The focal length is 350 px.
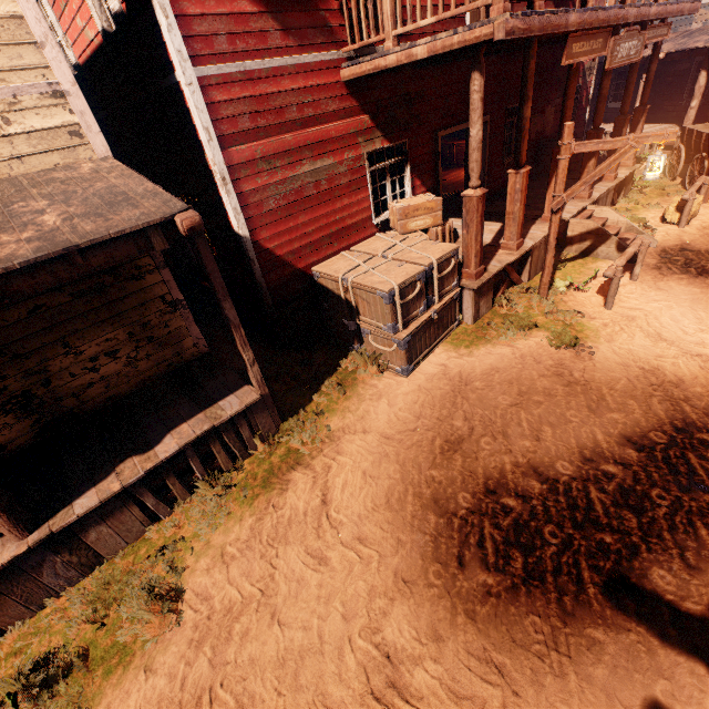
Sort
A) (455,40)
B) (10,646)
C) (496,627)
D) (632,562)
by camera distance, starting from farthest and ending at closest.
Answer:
(455,40) → (10,646) → (632,562) → (496,627)

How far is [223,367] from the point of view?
6.12 meters

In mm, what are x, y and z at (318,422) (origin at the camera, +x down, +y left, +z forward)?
(1165, 616, 6062)

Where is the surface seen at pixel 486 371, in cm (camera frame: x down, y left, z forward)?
(31, -239, 640)

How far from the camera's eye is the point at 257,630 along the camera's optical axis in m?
3.75

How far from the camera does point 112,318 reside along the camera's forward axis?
5418 mm

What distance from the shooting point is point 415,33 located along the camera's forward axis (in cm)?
754

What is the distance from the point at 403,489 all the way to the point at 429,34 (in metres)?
9.40

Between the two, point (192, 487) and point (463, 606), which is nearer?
point (463, 606)

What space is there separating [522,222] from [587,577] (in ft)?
22.1

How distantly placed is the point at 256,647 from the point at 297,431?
281 centimetres

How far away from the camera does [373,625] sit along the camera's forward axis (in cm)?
363

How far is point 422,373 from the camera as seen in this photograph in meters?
6.65

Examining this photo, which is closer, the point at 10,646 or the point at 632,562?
the point at 632,562

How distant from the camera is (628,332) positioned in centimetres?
659

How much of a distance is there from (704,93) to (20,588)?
25325 mm

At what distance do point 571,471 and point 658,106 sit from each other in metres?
20.9

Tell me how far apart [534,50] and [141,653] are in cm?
1018

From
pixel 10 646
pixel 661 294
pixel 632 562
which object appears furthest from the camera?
pixel 661 294

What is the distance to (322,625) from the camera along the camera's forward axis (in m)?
3.71

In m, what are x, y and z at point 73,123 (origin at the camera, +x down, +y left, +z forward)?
(-2.88, 3.50, 4.41)

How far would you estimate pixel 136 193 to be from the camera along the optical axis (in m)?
3.86

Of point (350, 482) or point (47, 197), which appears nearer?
point (47, 197)
